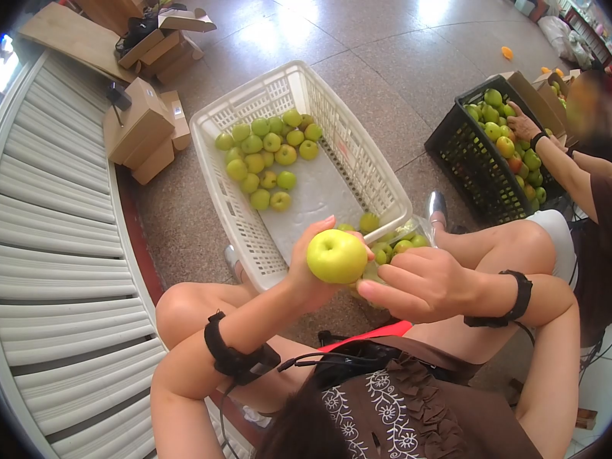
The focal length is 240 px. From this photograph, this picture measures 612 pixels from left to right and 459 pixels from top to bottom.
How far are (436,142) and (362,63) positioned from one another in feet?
1.640

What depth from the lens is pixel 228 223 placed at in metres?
0.495

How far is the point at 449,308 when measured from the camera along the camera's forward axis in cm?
17.6

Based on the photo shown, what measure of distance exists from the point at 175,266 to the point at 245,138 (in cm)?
54.1

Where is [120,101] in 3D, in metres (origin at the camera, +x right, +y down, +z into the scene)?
(-0.727, -0.483, 0.589)

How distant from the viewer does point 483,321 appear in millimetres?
214

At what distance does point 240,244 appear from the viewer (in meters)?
0.497

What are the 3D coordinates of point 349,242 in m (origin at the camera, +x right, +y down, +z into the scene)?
(0.040, 0.012, 0.212)

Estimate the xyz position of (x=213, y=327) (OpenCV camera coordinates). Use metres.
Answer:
(-0.104, 0.110, 0.232)

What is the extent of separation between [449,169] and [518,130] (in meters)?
0.307

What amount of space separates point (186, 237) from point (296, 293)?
0.721 m

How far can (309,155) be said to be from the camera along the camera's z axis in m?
0.735

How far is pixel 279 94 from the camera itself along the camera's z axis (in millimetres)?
634

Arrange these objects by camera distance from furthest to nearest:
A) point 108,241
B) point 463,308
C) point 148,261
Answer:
point 148,261 > point 108,241 > point 463,308

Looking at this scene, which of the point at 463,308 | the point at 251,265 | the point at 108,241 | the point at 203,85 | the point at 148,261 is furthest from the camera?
the point at 203,85

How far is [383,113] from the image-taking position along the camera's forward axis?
30.88 inches

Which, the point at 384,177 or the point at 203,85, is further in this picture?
the point at 203,85

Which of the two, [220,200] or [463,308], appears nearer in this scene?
[463,308]

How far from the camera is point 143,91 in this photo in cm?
63.1

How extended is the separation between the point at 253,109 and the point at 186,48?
0.816 metres

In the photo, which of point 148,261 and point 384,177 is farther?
point 148,261

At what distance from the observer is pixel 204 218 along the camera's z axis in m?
0.799

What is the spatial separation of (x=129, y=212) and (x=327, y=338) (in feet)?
3.334
